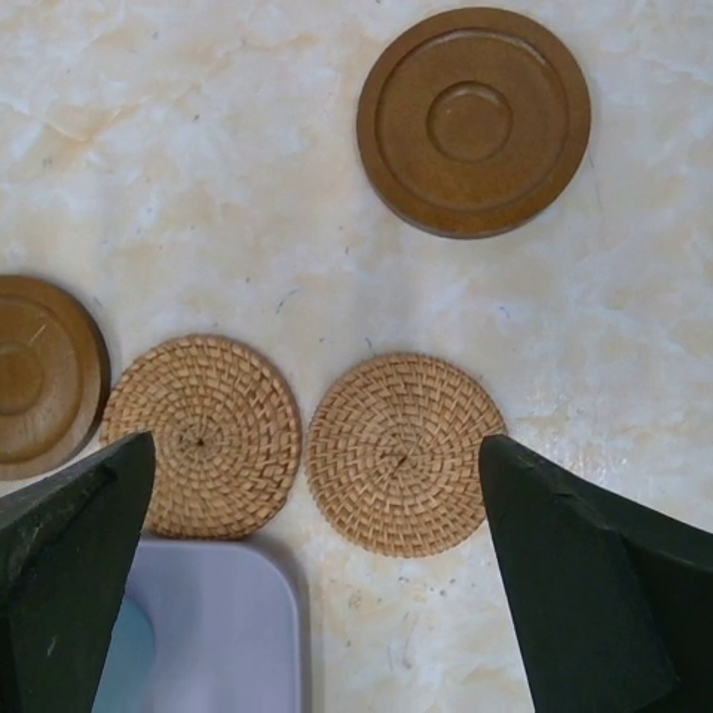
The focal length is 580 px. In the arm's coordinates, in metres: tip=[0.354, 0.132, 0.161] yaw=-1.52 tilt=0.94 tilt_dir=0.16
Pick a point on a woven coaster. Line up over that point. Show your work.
Woven coaster: pixel (398, 430)
Going straight down, the gripper lands at: (362, 418)
Gap right in the picture ≈ 0.018 m
Gap up in the picture ≈ -0.005 m
Picture right, in the arm's axes = (cos(yaw), sin(yaw)) = (cos(-1.52), sin(-1.52)) = (0.051, -0.999)
Picture up, in the arm's axes = (-sin(yaw), cos(yaw)) = (0.999, 0.051)
Move = gap right × picture right + gap up × picture up = 0.018 × (0.051, -0.999) + (-0.005) × (0.999, 0.051) = (-0.004, -0.018) m
Goal = tip + move = (0.354, 0.132) + (-0.004, -0.018) = (0.350, 0.114) m
Distance to move = √((-0.004)² + (-0.018)²) = 0.018 m
Lined up before the move (within 0.02 m)? 0.018 < 0.02, so yes
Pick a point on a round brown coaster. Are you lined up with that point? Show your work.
Round brown coaster: pixel (474, 115)
Going straight down, the gripper lands at: (362, 418)
Gap right in the picture ≈ 0.055 m
Gap up in the picture ≈ 0.146 m
Picture right, in the arm's axes = (cos(yaw), sin(yaw)) = (cos(-1.52), sin(-1.52)) = (0.051, -0.999)
Picture up, in the arm's axes = (-sin(yaw), cos(yaw)) = (0.999, 0.051)
Move = gap right × picture right + gap up × picture up = 0.055 × (0.051, -0.999) + 0.146 × (0.999, 0.051) = (0.149, -0.047) m
Goal = tip + move = (0.354, 0.132) + (0.149, -0.047) = (0.503, 0.085) m
Distance to move = √(0.149² + (-0.047)²) = 0.156 m
Lined up (within 0.02 m)? 0.156 ≥ 0.02, so no
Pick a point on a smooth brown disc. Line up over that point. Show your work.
Smooth brown disc: pixel (12, 364)
Going straight down, the gripper lands at: (362, 418)
Gap right in the picture ≈ -0.188 m
Gap up in the picture ≈ 0.027 m
Picture right, in the arm's axes = (cos(yaw), sin(yaw)) = (cos(-1.52), sin(-1.52)) = (0.051, -0.999)
Picture up, in the arm's axes = (-sin(yaw), cos(yaw)) = (0.999, 0.051)
Move = gap right × picture right + gap up × picture up = -0.188 × (0.051, -0.999) + 0.027 × (0.999, 0.051) = (0.017, 0.189) m
Goal = tip + move = (0.354, 0.132) + (0.017, 0.189) = (0.371, 0.321) m
Distance to move = √(0.017² + 0.189²) = 0.190 m
Lined up before the move (within 0.02 m)? 0.190 ≥ 0.02, so no
